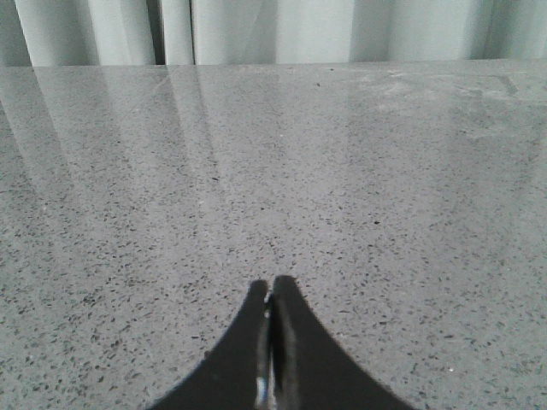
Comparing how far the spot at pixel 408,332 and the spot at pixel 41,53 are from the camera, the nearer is the spot at pixel 408,332.
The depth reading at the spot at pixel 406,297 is 0.21m.
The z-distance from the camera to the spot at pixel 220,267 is 0.24m.
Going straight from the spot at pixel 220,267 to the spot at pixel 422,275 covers 0.11m.
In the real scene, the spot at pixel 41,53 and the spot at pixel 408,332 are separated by 0.68m, point to point.
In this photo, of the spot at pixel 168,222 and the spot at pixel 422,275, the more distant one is the spot at pixel 168,222.
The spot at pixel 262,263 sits 0.24m from the camera.
